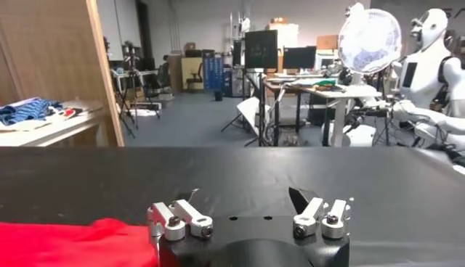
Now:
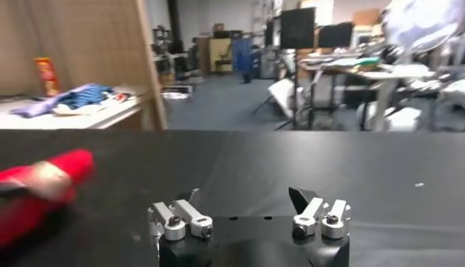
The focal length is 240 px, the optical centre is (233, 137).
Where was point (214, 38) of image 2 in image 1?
[186, 56]
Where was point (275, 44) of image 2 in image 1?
[242, 64]
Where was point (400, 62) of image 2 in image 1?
[353, 83]
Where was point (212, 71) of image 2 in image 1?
[184, 89]
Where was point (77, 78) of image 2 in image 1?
[23, 92]
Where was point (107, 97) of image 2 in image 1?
[53, 112]
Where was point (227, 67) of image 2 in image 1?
[198, 85]
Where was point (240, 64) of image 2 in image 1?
[211, 82]
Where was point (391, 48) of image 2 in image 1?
[347, 70]
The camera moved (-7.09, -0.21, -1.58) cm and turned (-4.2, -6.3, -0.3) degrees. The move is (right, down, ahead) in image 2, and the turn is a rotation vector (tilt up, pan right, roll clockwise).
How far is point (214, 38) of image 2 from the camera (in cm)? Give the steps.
Same point in image 1: (186, 56)
Lens distortion: small
Without the rotation = (186, 56) rotated by (4.2, 6.3, 0.3) degrees = (212, 37)
Disparity in x = 212 - 214 = -2 px, too small to triangulate
Estimated depth ~ 744.1 cm
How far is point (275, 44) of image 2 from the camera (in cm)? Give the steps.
Same point in image 1: (242, 64)
Lens distortion: small
Without the rotation = (242, 64) rotated by (4.2, 6.3, 0.3) degrees = (270, 44)
Disparity in x = 270 - 275 = -5 px, too small to triangulate
Estimated depth ~ 287.7 cm
